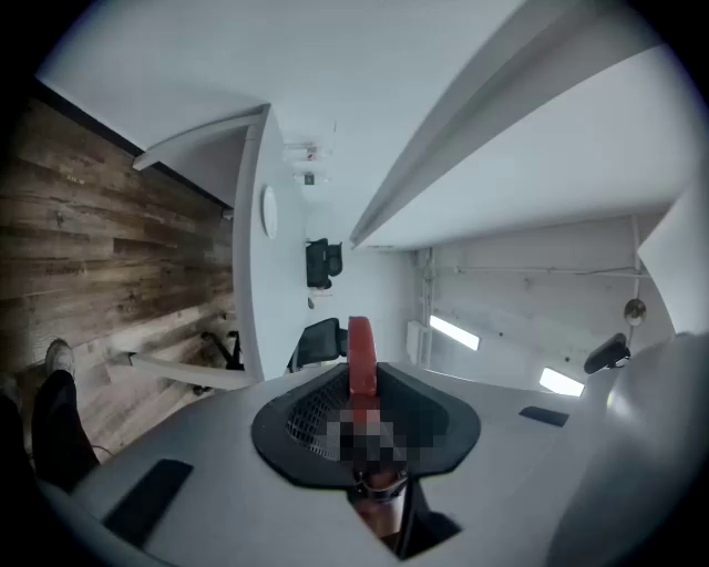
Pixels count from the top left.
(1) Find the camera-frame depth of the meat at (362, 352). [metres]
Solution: roughly 0.107 metres
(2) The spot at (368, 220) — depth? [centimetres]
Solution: roughly 198.7 centimetres
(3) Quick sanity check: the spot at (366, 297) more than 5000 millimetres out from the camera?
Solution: no
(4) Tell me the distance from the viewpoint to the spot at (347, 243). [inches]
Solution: roughly 134.1 inches
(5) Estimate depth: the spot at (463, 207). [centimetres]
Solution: roughly 104.9 centimetres
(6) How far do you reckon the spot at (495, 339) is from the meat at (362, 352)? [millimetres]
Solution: roughly 2964 millimetres
